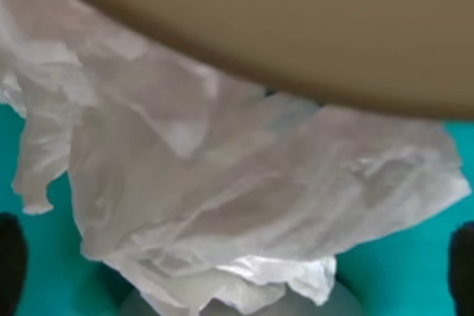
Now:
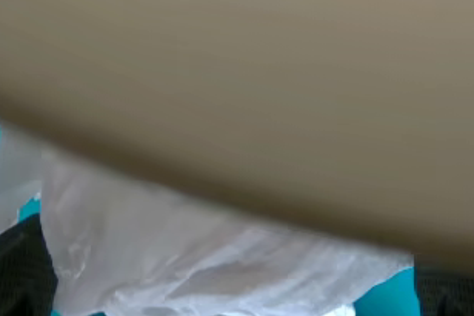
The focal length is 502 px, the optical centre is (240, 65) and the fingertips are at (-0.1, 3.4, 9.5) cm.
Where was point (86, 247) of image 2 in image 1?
[110, 200]
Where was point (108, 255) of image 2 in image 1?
[127, 205]
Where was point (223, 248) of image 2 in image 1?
[223, 192]
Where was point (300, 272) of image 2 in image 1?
[293, 215]
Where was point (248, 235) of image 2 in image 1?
[244, 180]
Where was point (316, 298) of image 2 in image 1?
[306, 243]
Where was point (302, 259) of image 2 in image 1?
[294, 203]
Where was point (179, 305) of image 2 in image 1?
[188, 253]
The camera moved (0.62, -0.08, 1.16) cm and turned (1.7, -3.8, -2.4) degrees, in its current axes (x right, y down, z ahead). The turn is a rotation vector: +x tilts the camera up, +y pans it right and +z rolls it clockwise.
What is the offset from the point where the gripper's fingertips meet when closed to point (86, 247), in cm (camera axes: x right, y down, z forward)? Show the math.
In image 1: (110, 200)
Lens distortion: small
Without the rotation = (110, 200) rotated by (-1.7, 3.8, 2.4) degrees = (138, 209)
Disparity in x = 138 - 86 = 52 px
Pixels from centre = 138 - 240 = -102 px
Depth = (focal length · move right - pixels from centre · move ahead) / disparity = (502 · 0.62 - (-102) · 1.16) / 52 = (311.24 - (-118.32)) / 52 = 429.56 / 52 = 8.3 cm
Right of the camera = (x - centre x) · depth / focal length = (86 - 240) · 8.3 / 502 = -2.5 cm
Down from the camera = (y - centre y) · depth / focal length = (247 - 65) · 8.3 / 502 = 3.0 cm
From the fingertips = (right, down, depth) - fingertips = (-2.5, 3.0, 8.3) - (-0.1, 3.4, 9.5) = (-2.4, -0.4, -1.2) cm
Between the fingers? maybe
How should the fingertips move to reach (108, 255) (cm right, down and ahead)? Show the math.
In image 1: (127, 205)
Lens distortion: small
Without the rotation = (127, 205) rotated by (-1.7, 3.8, 2.4) degrees = (155, 215)
Disparity in x = 155 - 108 = 47 px
Pixels from centre = 155 - 240 = -85 px
Depth = (focal length · move right - pixels from centre · move ahead) / disparity = (502 · 0.62 - (-85) · 1.16) / 47 = (311.24 - (-98.6)) / 47 = 409.84 / 47 = 8.7 cm
Right of the camera = (x - centre x) · depth / focal length = (108 - 240) · 8.7 / 502 = -2.3 cm
Down from the camera = (y - centre y) · depth / focal length = (255 - 65) · 8.7 / 502 = 3.3 cm
From the fingertips = (right, down, depth) - fingertips = (-2.3, 3.3, 8.7) - (-0.1, 3.4, 9.5) = (-2.2, -0.1, -0.8) cm
Between the fingers? maybe
